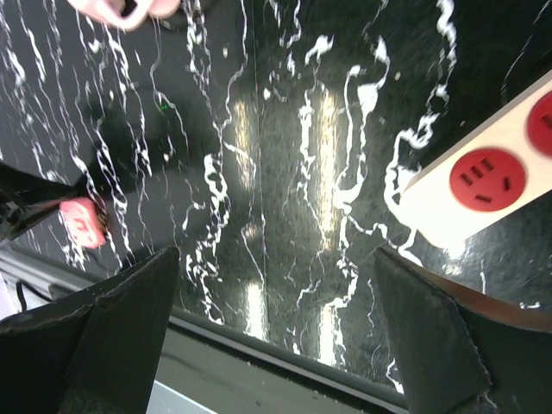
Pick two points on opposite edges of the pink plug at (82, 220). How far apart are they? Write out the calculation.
True span ≈ 7.1 cm
Endpoints: (74, 199), (92, 248)
Span in pixels = sqrt((92 - 74)^2 + (248 - 199)^2) = 52 px
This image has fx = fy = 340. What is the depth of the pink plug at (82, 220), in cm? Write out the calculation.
Distance = focal length * true span / span in pixels = 340 * 7.1 / 52 = 46.4 cm
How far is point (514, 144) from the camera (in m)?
0.173
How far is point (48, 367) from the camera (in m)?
0.066
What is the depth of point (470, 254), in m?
0.232
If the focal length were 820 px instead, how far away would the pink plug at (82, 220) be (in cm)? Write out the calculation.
Distance = focal length * true span / span in pixels = 820 * 7.1 / 52 = 112.0 cm
